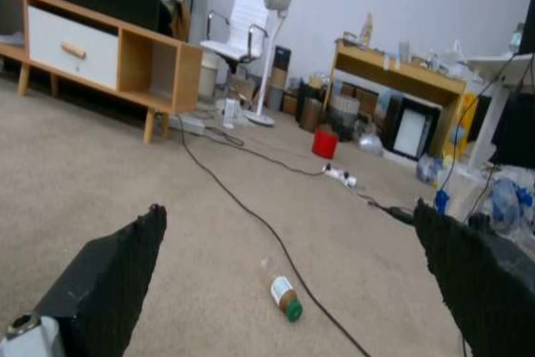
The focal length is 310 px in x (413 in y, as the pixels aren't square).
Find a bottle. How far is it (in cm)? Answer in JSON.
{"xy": [280, 287], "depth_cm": 71.3}
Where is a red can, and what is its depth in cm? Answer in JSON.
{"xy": [326, 141], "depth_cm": 226.4}
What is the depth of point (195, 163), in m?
1.42
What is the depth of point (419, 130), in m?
3.16
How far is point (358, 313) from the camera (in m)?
0.81
